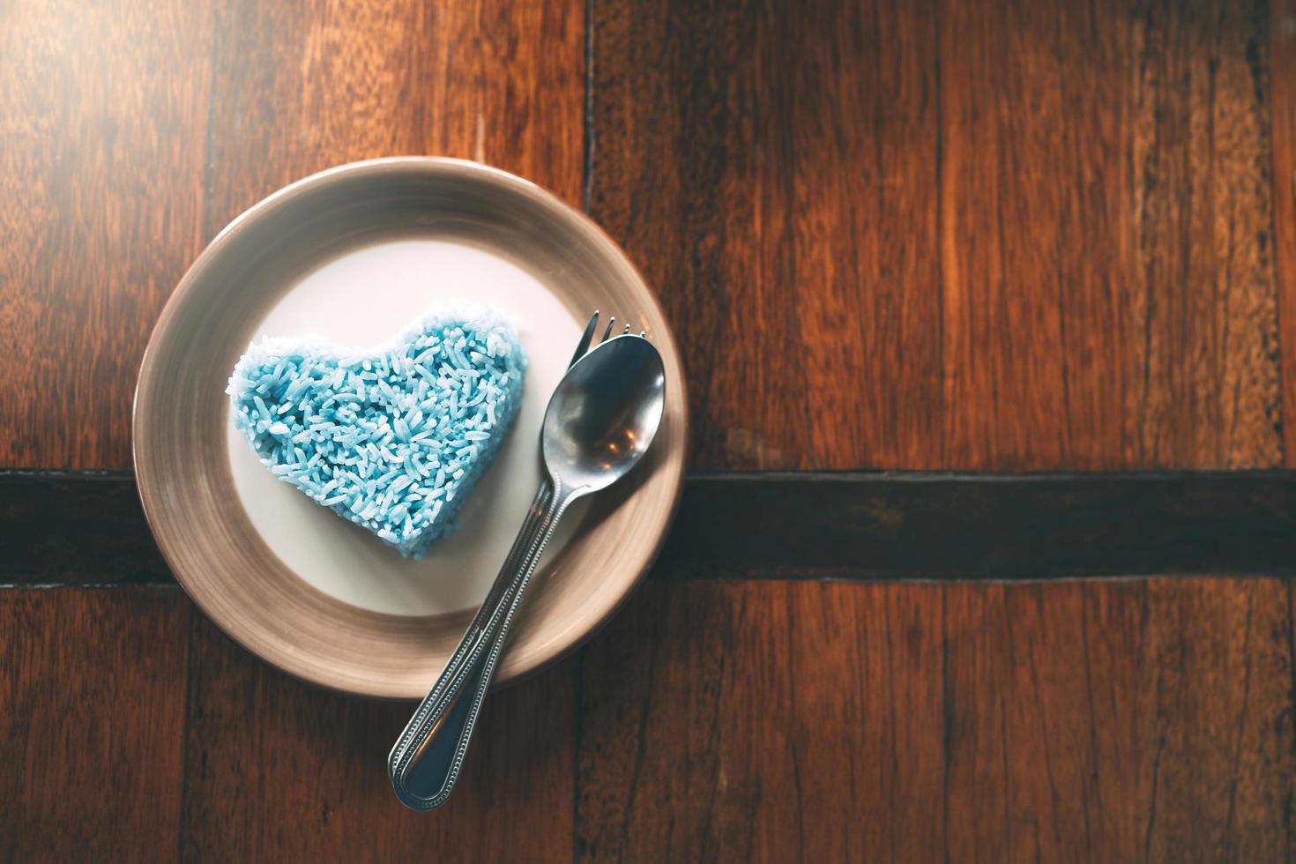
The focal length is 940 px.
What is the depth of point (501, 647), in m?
0.342
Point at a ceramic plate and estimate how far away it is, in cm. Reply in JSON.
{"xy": [367, 298], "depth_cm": 36.3}
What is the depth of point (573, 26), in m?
0.398
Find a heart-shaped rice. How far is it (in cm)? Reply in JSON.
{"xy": [386, 419], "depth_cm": 33.5}
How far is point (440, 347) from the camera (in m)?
0.336
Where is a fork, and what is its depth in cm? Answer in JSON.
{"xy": [473, 676], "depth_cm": 34.1}
